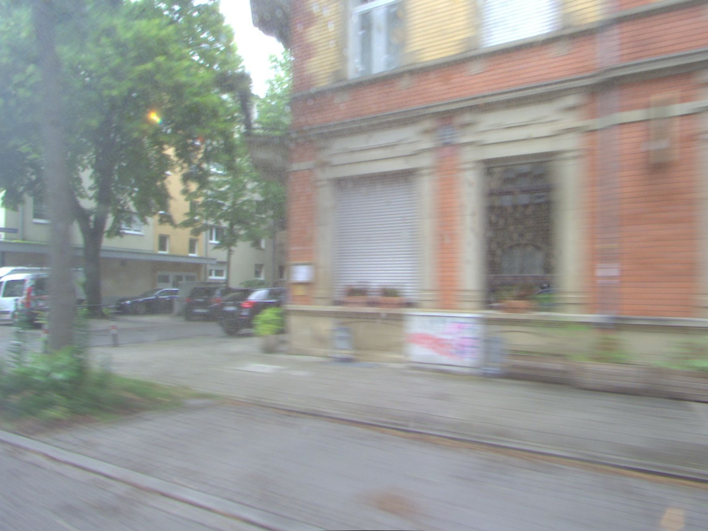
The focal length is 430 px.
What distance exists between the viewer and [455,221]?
24.0 feet

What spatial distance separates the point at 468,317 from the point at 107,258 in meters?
27.0

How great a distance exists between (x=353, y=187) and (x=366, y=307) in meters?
2.27

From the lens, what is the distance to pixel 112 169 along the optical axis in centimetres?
1899

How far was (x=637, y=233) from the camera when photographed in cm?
593

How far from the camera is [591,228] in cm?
631

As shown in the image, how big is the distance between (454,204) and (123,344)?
9.35 m

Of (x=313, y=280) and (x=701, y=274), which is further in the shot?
(x=313, y=280)

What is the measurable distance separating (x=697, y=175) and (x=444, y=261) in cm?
365

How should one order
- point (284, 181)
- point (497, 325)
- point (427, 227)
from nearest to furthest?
point (497, 325)
point (427, 227)
point (284, 181)

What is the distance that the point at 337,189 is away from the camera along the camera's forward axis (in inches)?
341

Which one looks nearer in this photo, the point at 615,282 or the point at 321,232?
the point at 615,282

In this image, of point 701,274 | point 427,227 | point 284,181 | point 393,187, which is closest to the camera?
point 701,274

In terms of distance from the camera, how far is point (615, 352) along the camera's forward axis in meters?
5.83

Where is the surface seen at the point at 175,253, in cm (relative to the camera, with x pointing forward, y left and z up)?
(3180, 1282, 83)

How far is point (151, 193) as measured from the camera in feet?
66.1

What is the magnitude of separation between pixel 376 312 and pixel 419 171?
2.51 meters

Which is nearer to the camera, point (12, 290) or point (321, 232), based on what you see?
point (321, 232)

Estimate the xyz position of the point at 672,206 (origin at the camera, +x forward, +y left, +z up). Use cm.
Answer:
(572, -430, 76)

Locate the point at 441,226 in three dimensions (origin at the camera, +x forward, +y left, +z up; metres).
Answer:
(7.39, -1.50, 0.65)

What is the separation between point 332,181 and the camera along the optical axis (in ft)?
28.1

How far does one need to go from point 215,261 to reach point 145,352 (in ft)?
81.0

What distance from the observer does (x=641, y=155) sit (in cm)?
593
